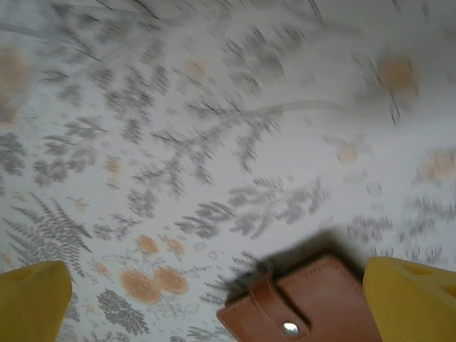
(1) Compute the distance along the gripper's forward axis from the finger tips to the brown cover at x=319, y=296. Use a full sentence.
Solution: In the gripper's forward direction, the gap from the tips to the brown cover measures 51 mm.
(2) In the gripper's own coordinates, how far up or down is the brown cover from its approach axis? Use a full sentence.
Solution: Viewed through the wrist-mounted camera, the brown cover is displaced vertically from the gripper's boresight by 73 mm down.
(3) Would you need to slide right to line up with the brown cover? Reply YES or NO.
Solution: YES.
